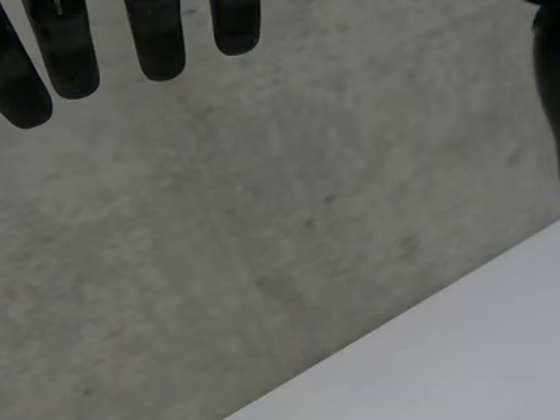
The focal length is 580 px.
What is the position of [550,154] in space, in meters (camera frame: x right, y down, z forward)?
(0.373, -0.075, 0.819)

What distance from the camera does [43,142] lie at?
1.939 ft

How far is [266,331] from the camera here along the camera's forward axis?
2.147 feet

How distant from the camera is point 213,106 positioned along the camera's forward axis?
2.159 feet

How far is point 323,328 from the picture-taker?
2.229ft

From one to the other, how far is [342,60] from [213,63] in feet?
0.530

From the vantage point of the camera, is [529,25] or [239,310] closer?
[239,310]

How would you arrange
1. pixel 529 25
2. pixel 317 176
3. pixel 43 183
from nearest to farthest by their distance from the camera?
pixel 43 183 < pixel 317 176 < pixel 529 25

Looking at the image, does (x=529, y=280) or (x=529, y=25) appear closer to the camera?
(x=529, y=280)

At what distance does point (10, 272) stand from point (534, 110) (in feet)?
2.288

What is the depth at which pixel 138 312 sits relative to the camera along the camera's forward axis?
0.607 metres

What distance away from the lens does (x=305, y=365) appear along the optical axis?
66.6 cm

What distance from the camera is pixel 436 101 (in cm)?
76.3

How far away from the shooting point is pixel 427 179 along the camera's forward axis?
748 millimetres

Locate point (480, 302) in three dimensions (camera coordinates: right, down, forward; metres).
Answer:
(0.221, 0.103, 0.639)

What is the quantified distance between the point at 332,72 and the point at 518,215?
0.322 meters

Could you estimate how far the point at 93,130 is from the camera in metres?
0.610

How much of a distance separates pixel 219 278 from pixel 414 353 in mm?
224

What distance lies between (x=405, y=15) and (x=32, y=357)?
601 mm

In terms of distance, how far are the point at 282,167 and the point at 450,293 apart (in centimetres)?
25.8

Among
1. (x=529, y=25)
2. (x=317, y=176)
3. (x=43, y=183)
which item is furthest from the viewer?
(x=529, y=25)

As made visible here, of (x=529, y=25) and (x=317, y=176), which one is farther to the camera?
(x=529, y=25)

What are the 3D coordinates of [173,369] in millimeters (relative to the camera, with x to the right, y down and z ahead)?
(-116, 175, 614)
